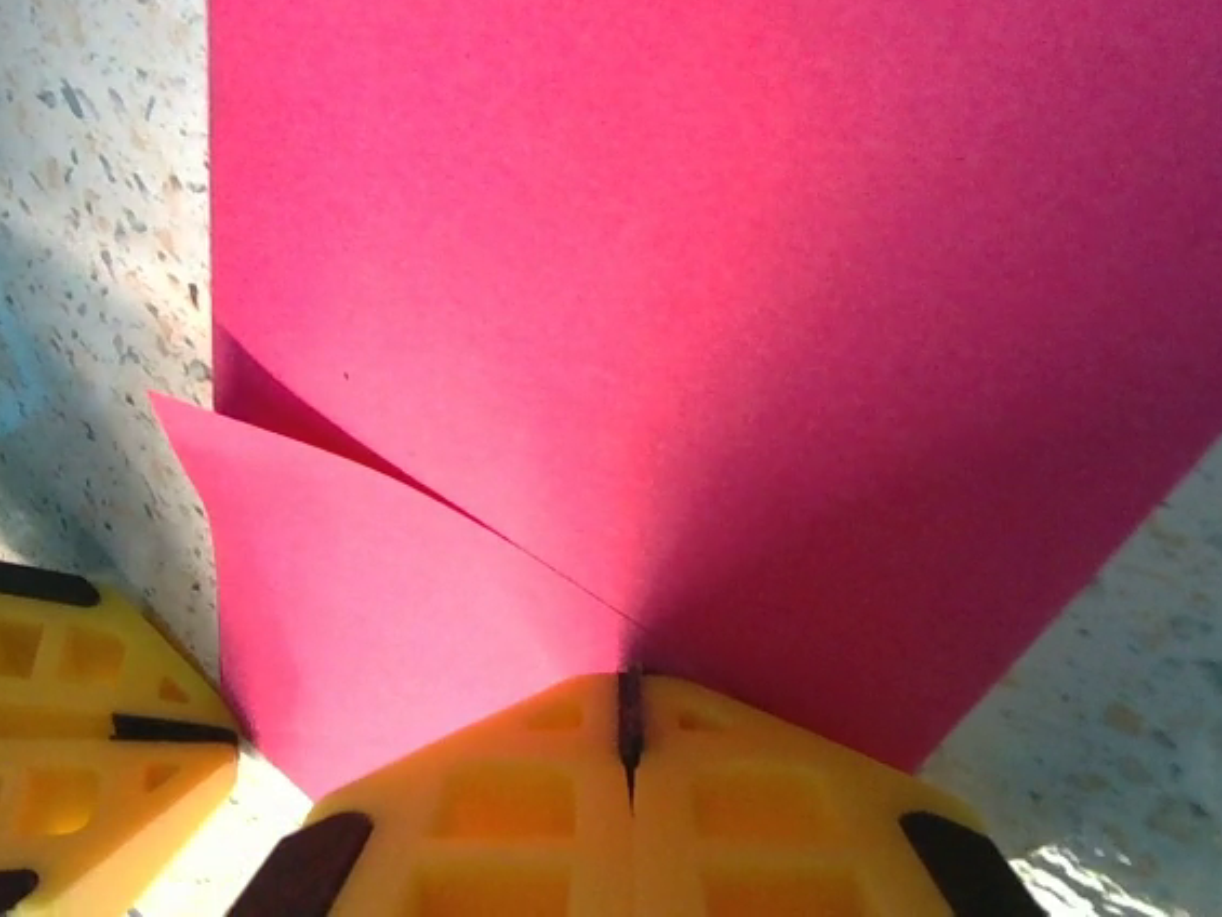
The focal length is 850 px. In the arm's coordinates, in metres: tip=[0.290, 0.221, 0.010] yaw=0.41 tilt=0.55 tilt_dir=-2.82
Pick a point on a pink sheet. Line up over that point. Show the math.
Pink sheet: pixel (807, 247)
Going straight down, the gripper lands at: (643, 709)
Gap right in the picture ≈ 0.016 m
Gap up in the picture ≈ 0.054 m
Picture right, in the arm's axes = (cos(yaw), sin(yaw)) = (cos(0.41), sin(0.41)) = (0.917, 0.399)
Picture up, in the arm's axes = (-sin(yaw), cos(yaw)) = (-0.399, 0.917)
Move = gap right × picture right + gap up × picture up = 0.016 × (0.917, 0.399) + 0.054 × (-0.399, 0.917) = (-0.007, 0.056) m
Goal = tip + move = (0.290, 0.221) + (-0.007, 0.056) = (0.283, 0.277) m
Length of the move = √((-0.007)² + 0.056²) = 0.056 m
Lined up before the move (within 0.02 m)? 0.056 ≥ 0.02, so no
